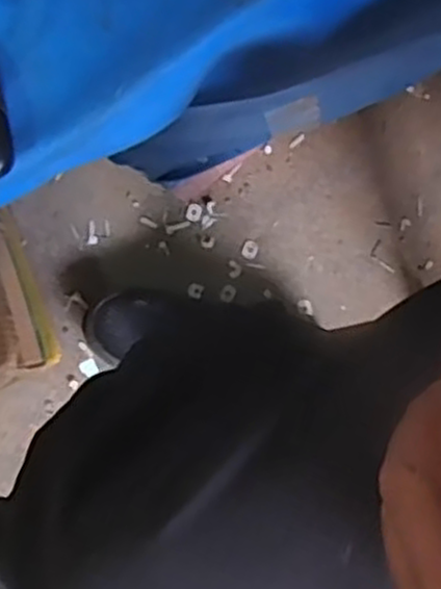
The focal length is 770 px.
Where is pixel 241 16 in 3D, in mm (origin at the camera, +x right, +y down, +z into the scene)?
(8, -110, 294)

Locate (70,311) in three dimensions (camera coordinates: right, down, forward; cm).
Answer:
(-17.6, 1.5, 94.8)

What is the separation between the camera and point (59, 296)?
0.95m

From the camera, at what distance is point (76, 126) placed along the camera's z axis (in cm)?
30.1

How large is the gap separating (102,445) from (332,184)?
61.9 centimetres

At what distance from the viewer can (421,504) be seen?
23.8 centimetres

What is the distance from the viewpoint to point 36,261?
0.94 meters

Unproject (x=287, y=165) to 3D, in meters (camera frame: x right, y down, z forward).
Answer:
(0.080, -0.154, 0.911)

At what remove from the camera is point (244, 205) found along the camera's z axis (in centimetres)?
92.0

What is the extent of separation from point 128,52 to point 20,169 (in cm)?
6.1

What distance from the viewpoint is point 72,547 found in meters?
0.32

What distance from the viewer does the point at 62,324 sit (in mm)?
944

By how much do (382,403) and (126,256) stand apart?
607mm

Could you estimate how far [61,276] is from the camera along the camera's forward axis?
0.94 meters

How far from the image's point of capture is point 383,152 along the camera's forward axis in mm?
904
